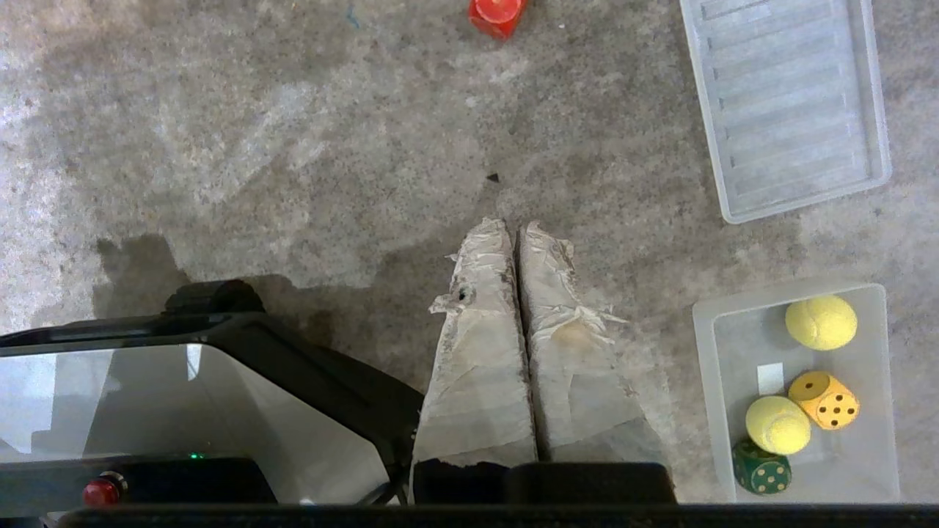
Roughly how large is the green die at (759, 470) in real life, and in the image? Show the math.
Actual span ≈ 5.1 cm
Edges: (750, 491), (767, 452)
Apparent span = √((767 - 750)² + (491 - 452)²) = 43 px
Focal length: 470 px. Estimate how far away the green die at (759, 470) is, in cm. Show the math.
Depth = focal length × actual span / apparent span = 470 × 5.1 / 43 = 55.7 cm
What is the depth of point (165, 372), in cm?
35.7
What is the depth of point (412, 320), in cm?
59.4
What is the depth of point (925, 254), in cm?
53.7
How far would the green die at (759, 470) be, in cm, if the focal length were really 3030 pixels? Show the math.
Depth = focal length × actual span / apparent span = 3030 × 5.1 / 43 = 359.4 cm
